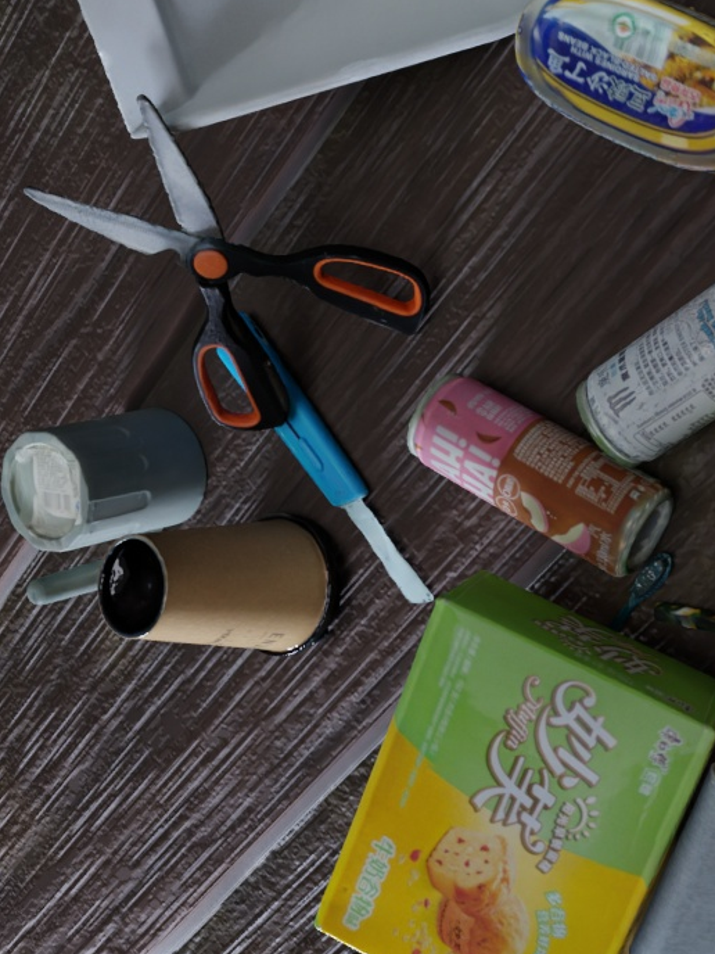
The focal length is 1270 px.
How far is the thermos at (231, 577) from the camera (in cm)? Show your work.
Edge pixels: (96, 589), (336, 588)
Actual span parallel to the image plane ≈ 14.8 cm
Apparent span = sqrt((336 - 96)^2 + (589 - 588)^2) = 240 px
Depth = focal length * actual span / apparent span = 1270 * 14.8 / 240 = 78.3 cm
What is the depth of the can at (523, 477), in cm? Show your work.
Edge pixels: (417, 405), (657, 544)
Actual span parallel to the image plane ≈ 15.5 cm
Apparent span = sqrt((657 - 417)^2 + (544 - 405)^2) = 277 px
Depth = focal length * actual span / apparent span = 1270 * 15.5 / 277 = 71.1 cm
